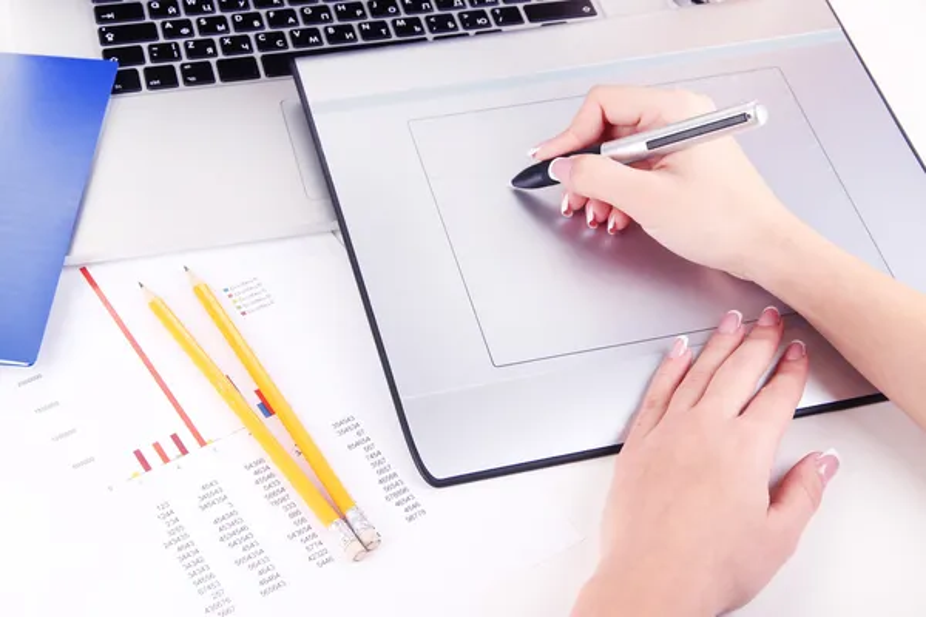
Which is larger in absolute terms, the stylus pen or the yellow pencil at <286, 415>?
(A) the yellow pencil (B) the stylus pen
-> (A)
how wide the yellow pencil at <286, 415> is? I need it in centimetres.
-> 0.8 centimetres
Looking at the picture, what's the actual width of the stylus pen? I need it in centimetres.
-> 1.4 centimetres
What's the z-distance of the yellow pencil at <286, 415> from the camera?
(A) 37.3 centimetres (B) 78.8 centimetres
-> (B)
Find the distance between the yellow pencil at <286, 415> and the stylus pen at <656, 142>.
(A) 12.3 centimetres (B) 50.0 centimetres (C) 24.8 centimetres
-> (C)
